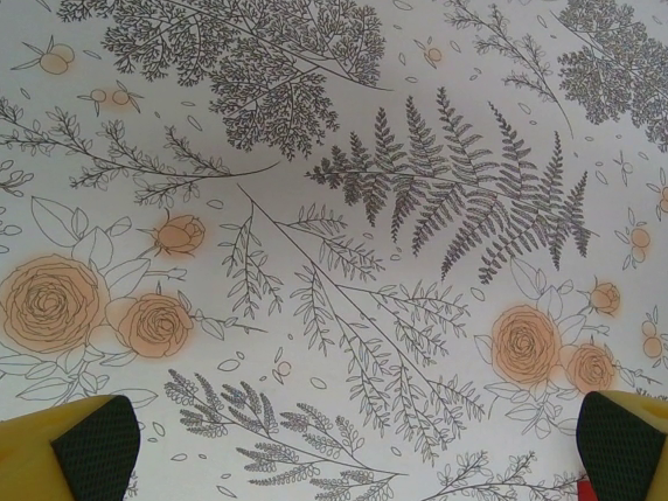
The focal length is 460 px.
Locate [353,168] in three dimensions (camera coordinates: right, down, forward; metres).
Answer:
(0.010, -0.040, 0.222)

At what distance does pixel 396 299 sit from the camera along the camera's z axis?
21.6 cm

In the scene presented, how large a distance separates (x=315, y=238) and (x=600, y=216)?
163mm

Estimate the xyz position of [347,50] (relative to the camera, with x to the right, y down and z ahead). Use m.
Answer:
(0.007, -0.103, 0.232)

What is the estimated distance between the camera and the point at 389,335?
213 millimetres

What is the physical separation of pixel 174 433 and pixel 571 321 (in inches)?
7.87

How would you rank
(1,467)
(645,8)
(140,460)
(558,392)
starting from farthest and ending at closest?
(645,8) > (558,392) > (140,460) > (1,467)

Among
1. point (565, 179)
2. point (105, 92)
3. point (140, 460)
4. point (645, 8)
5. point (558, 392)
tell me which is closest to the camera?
point (140, 460)

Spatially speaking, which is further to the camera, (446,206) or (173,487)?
(446,206)

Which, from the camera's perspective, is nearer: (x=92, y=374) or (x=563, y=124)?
(x=92, y=374)

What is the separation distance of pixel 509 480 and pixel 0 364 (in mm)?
226

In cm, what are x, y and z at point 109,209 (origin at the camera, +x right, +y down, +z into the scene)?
(-9.6, -1.7, 19.6)

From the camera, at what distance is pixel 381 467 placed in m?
0.202

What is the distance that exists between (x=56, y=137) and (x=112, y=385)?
10.8 cm

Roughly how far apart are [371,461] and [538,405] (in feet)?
0.294

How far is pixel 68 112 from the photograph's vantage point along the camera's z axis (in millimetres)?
198

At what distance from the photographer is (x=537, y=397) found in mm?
224

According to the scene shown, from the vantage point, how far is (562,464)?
0.725 feet

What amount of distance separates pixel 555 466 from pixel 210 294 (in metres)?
0.186

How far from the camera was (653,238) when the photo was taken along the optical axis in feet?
0.838

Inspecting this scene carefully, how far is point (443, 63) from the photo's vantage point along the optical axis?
24.3cm

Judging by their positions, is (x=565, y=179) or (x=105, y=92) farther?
(x=565, y=179)

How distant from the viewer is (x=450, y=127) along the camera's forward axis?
9.36 inches
